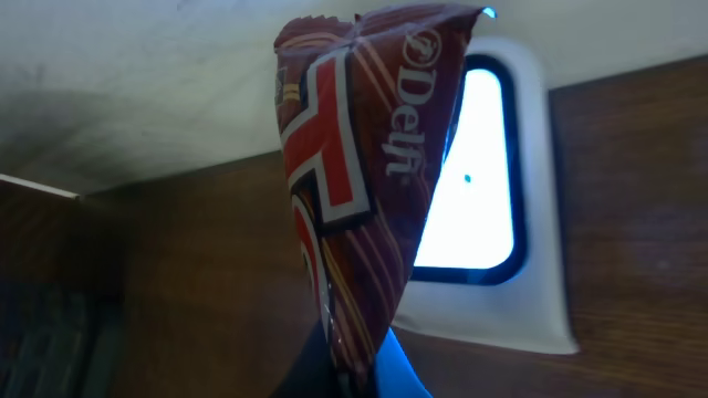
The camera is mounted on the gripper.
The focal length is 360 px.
pixel (387, 219) z-depth = 6.5 centimetres
depth to pixel (336, 324) = 6.7 centimetres
camera range to pixel (659, 380) = 14.3 centimetres
pixel (164, 243) depth = 42.6 centimetres
pixel (418, 65) depth = 6.2 centimetres
depth at pixel (86, 199) = 65.9 centimetres
viewer distance to pixel (649, 98) = 17.4 centimetres
